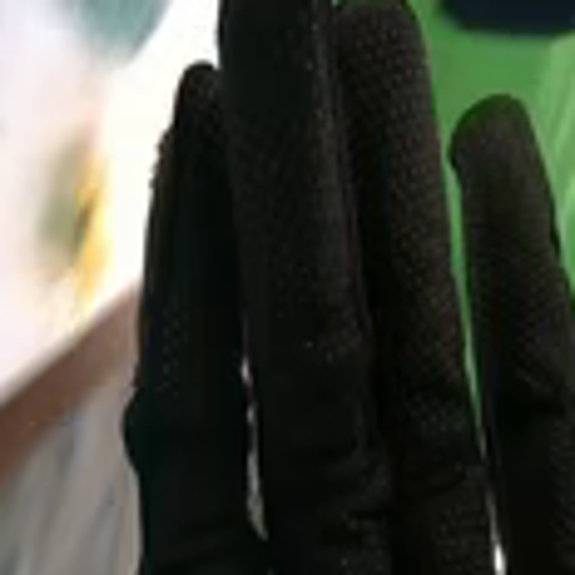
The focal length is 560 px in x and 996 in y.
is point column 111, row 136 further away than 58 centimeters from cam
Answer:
no
